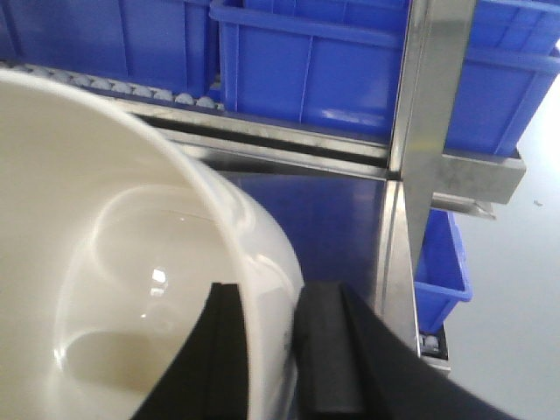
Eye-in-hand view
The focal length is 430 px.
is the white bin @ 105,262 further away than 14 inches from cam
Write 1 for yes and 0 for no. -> 0
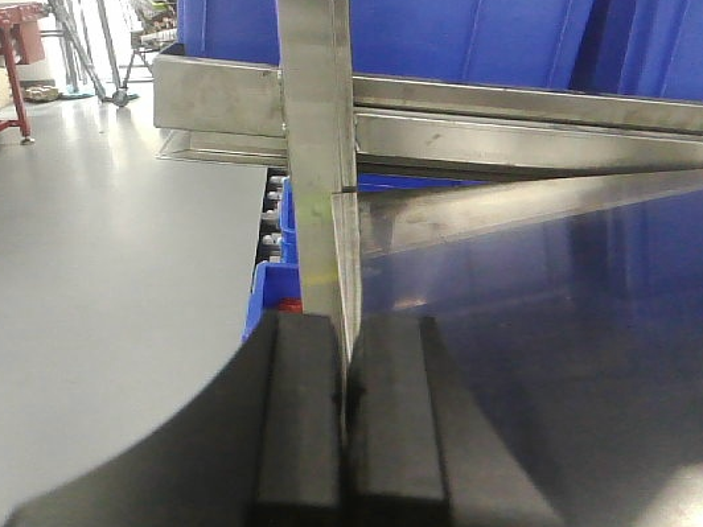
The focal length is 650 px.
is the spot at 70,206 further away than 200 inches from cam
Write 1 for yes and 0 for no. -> 0
